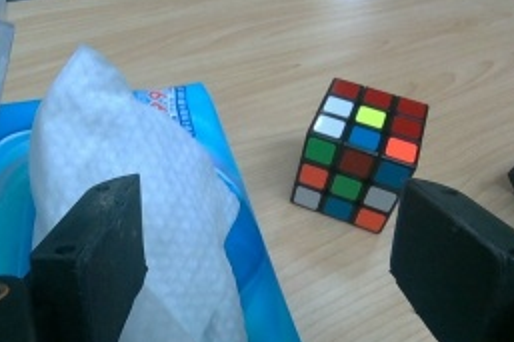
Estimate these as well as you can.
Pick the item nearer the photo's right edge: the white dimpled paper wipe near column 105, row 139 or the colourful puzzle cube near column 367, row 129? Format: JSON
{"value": "the colourful puzzle cube"}
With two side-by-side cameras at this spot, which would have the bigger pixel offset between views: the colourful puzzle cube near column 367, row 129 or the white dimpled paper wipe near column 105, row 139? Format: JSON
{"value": "the white dimpled paper wipe"}
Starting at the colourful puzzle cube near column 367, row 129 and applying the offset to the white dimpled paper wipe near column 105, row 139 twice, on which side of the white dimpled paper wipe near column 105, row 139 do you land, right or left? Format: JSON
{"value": "left"}
